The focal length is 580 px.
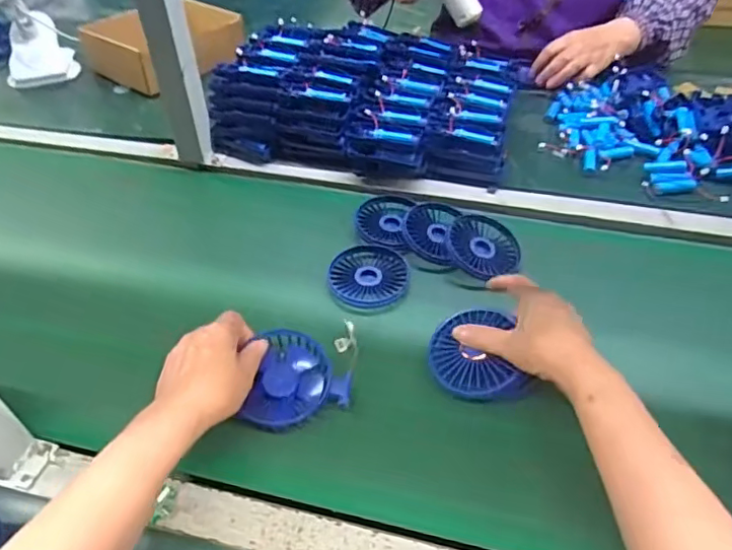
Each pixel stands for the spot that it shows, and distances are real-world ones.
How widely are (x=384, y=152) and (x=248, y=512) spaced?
1.453 ft

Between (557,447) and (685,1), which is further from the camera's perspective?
(685,1)

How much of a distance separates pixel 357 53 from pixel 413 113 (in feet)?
0.527

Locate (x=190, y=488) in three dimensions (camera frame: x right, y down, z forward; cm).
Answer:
(-13.9, 16.9, 45.6)

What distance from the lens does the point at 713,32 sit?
2.338 meters

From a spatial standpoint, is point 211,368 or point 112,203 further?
point 112,203

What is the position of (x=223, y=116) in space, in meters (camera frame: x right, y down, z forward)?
(-0.187, -0.209, 0.757)

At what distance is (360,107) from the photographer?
734mm

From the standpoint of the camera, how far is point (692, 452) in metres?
0.510

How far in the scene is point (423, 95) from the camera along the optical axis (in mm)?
765

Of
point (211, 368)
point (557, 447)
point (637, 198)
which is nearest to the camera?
point (211, 368)

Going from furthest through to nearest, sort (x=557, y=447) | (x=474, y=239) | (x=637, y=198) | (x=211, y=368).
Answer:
(x=637, y=198) → (x=474, y=239) → (x=557, y=447) → (x=211, y=368)

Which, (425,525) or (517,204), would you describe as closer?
(425,525)

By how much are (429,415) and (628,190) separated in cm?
38.6

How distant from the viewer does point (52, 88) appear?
0.936 meters

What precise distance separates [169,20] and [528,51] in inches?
22.14

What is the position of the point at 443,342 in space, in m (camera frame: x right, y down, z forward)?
(0.071, 0.061, 0.524)

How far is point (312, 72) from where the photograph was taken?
0.752 metres

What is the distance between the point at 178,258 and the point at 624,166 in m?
0.711

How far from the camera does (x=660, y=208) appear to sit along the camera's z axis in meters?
0.661

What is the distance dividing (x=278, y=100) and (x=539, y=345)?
0.477m

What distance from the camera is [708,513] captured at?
338mm

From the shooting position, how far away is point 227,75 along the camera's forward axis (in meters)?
0.731
